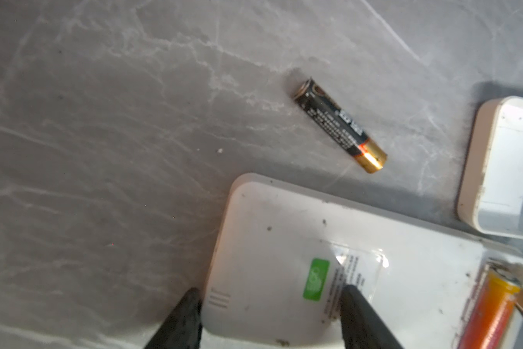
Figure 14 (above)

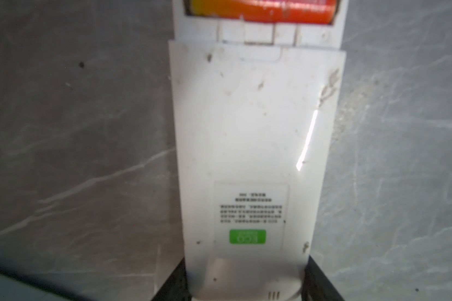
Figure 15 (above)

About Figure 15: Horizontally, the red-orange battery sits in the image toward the right.
